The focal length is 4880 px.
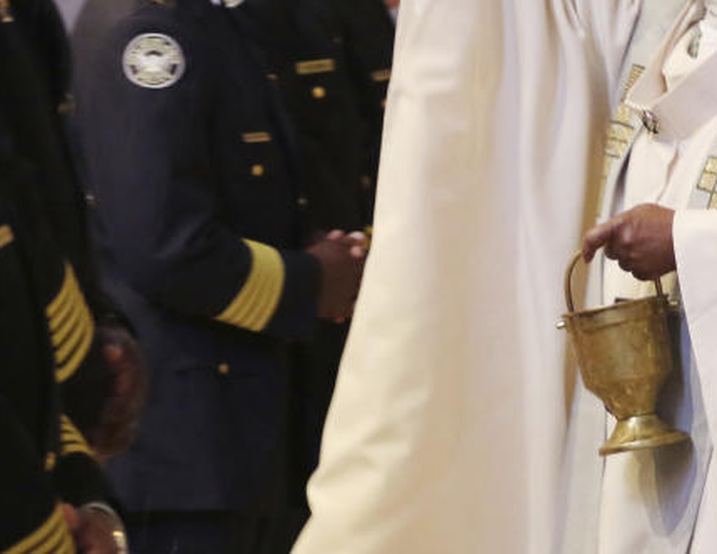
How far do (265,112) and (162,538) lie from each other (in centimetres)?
93

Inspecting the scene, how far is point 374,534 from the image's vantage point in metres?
8.47

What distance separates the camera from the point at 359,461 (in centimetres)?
851

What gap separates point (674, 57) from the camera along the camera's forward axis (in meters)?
8.63

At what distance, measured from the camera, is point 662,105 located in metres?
8.41

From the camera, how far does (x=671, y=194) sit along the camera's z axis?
8.43m

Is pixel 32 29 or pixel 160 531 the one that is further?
pixel 160 531

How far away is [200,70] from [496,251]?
4.22ft

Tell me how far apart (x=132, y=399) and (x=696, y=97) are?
1288 millimetres

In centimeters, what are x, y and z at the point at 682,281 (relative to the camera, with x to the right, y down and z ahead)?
(53, 1, 794)

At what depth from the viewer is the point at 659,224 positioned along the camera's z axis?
7957 mm

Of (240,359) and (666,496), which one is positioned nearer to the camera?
(666,496)

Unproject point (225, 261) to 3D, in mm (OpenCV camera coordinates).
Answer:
(-258, -31, 9483)

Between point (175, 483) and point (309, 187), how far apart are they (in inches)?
40.6

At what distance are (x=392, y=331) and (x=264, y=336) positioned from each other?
4.65 ft

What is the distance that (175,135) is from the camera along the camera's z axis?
954cm

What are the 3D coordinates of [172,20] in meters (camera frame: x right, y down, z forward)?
(-0.37, -0.51, 9.73)

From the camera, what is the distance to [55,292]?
696cm

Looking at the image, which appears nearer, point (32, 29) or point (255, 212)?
point (32, 29)

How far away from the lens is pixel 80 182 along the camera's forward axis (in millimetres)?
7705

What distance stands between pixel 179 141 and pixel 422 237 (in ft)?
3.72
